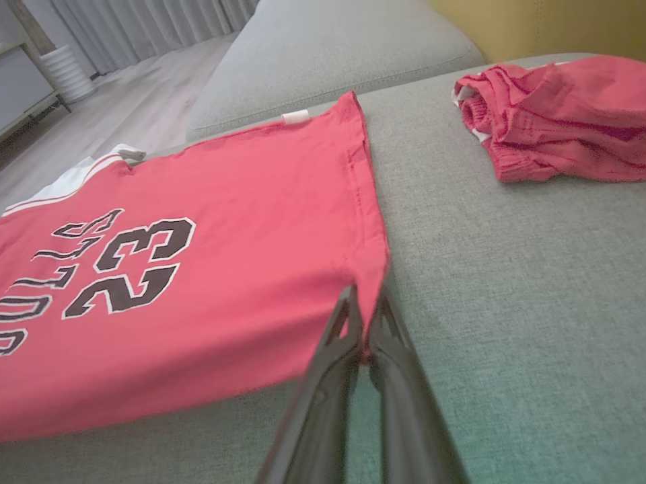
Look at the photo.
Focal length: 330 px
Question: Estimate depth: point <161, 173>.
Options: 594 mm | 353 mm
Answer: 353 mm

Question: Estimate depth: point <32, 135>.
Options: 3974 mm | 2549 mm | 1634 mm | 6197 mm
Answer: 2549 mm

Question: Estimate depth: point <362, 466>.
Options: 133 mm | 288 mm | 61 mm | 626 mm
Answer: 133 mm

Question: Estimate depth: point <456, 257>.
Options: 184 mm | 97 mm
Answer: 184 mm

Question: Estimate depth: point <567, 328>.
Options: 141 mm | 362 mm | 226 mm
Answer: 141 mm

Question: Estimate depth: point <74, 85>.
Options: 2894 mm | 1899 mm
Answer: 2894 mm

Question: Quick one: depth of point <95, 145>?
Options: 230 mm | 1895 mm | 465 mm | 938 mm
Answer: 1895 mm

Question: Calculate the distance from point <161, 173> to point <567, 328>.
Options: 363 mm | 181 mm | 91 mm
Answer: 363 mm

